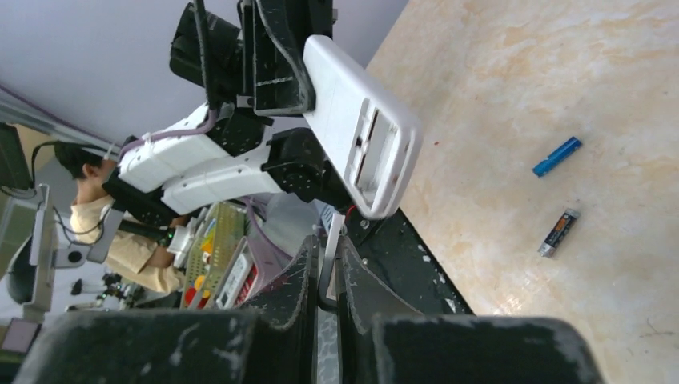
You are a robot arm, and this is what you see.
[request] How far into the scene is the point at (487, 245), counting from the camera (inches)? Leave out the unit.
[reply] 13.0
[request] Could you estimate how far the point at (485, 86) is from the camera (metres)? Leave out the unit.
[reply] 0.409
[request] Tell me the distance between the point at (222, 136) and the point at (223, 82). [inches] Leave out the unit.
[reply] 2.9
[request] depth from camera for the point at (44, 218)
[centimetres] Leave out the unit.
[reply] 52.1
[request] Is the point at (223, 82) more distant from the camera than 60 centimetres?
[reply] Nope
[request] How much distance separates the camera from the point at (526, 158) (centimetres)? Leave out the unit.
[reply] 32.9
